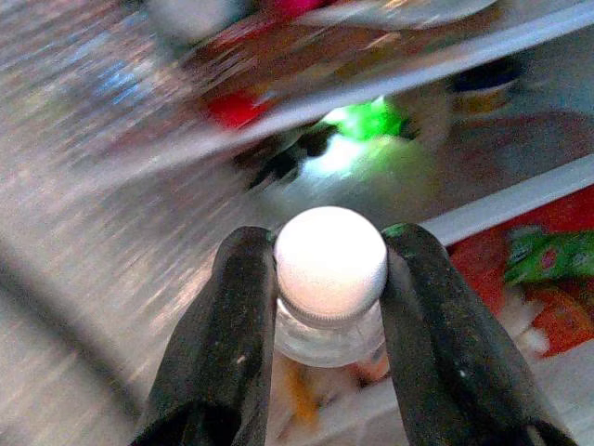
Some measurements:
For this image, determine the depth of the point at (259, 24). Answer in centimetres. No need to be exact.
roughly 24cm

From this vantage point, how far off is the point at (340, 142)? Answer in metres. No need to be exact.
roughly 0.64m

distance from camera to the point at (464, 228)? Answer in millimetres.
roughly 370mm

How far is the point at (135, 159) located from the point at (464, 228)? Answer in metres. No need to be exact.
roughly 0.30m

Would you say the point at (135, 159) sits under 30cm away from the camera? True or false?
true

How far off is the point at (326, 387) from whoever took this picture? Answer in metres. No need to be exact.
roughly 0.47m

